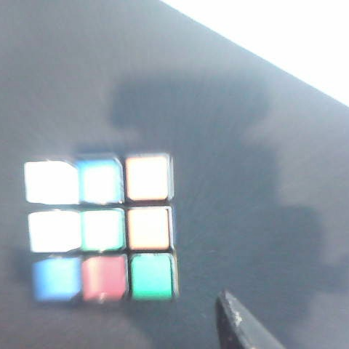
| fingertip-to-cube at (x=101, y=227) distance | 2 inches. |
